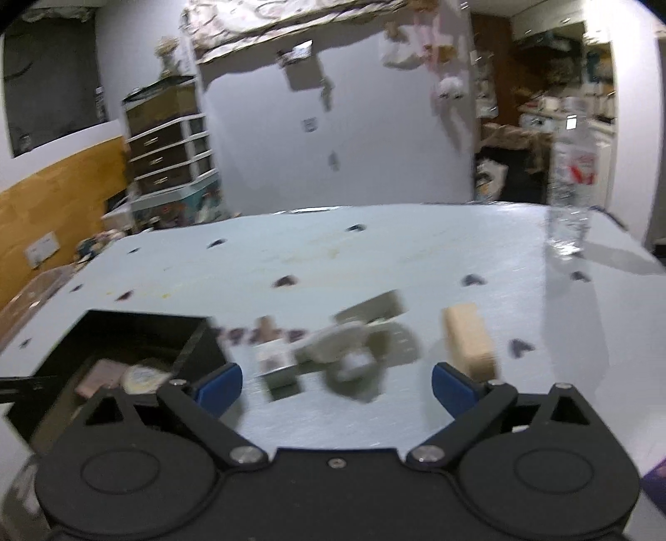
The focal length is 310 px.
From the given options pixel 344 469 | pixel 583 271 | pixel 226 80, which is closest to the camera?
pixel 344 469

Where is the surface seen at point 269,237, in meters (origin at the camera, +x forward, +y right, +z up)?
(0.519, -0.122, 0.087)

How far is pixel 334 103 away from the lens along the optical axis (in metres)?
1.073

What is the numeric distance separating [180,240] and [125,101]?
1.005 m

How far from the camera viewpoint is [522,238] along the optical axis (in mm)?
410

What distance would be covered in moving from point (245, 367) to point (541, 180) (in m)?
1.236

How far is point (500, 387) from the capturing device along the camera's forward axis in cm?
8.2

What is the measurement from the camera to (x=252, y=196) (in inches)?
52.59

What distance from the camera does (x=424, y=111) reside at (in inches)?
40.72

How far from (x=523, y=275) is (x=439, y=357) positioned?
177 millimetres

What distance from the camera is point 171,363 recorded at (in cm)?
26.4

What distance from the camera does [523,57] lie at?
2.113 meters

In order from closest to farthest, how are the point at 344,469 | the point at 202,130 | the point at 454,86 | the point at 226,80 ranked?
the point at 344,469
the point at 454,86
the point at 226,80
the point at 202,130

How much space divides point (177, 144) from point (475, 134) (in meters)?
1.195

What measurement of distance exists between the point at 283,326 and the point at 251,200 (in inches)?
46.11

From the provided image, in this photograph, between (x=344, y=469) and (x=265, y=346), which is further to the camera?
(x=265, y=346)

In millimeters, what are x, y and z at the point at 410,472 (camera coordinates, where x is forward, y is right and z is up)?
(50, 13, -35)

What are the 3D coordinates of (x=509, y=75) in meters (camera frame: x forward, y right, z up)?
(2.281, 1.761, 2.214)

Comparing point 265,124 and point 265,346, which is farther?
point 265,124

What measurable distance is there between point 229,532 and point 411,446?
18.5 centimetres

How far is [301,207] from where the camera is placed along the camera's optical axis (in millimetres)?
1331

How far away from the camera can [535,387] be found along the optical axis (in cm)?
20.8
